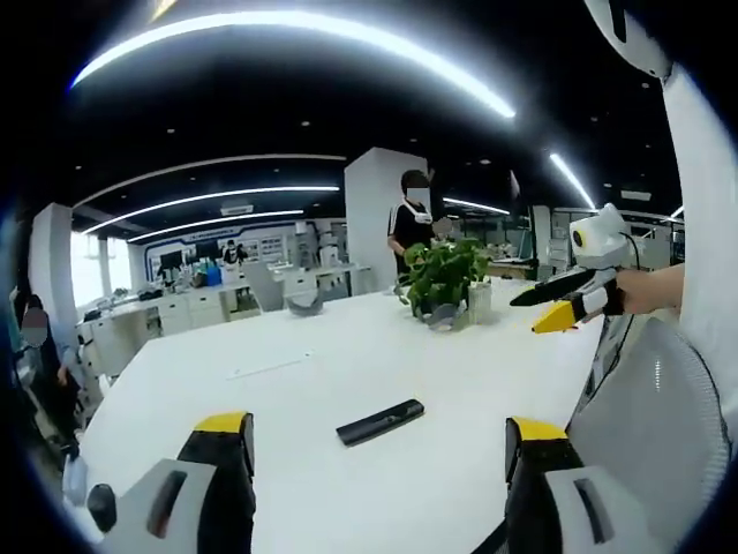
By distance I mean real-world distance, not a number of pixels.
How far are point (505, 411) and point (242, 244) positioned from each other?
5192mm

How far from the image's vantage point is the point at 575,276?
0.24 m

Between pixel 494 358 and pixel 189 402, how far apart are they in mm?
727

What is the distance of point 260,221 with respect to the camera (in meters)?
4.54

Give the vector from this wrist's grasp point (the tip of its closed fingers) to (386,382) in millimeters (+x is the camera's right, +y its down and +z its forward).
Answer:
(15, 129, 364)

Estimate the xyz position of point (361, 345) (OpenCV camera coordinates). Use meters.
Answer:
(-0.057, 0.141, 0.693)

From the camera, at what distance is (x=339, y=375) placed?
52.8 cm

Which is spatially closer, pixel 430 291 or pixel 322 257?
pixel 430 291

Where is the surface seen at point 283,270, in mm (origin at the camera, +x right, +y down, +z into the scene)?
(-1239, -331, 2892)

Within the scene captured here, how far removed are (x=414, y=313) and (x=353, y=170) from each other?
10.447 feet

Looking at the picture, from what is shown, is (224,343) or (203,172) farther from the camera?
(203,172)

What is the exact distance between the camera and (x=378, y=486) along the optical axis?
9.31 inches

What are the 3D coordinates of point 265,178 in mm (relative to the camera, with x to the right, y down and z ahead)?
(-2024, -2078, 3557)

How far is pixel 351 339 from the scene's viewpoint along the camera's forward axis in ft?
2.42

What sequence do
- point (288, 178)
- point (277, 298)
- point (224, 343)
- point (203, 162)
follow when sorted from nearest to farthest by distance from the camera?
point (224, 343)
point (277, 298)
point (203, 162)
point (288, 178)

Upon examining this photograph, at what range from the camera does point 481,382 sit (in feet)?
1.46

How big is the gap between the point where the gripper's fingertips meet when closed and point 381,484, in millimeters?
218

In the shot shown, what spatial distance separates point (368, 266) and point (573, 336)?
300.5 centimetres

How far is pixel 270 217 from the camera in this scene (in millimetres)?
4586

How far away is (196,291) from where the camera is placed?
2.18m

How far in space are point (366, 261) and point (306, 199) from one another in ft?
7.51

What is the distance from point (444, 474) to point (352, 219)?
11.981 feet

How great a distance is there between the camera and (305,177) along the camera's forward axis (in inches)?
149.05

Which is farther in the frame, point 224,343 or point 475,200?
point 475,200

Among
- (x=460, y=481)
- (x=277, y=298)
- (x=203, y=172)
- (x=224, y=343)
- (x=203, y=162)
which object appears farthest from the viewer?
(x=203, y=172)

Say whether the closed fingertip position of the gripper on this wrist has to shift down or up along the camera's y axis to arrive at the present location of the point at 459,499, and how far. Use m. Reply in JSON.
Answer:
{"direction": "down", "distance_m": 0.186}

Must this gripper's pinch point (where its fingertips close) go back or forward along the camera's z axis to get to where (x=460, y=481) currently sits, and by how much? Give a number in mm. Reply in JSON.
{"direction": "forward", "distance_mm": 103}
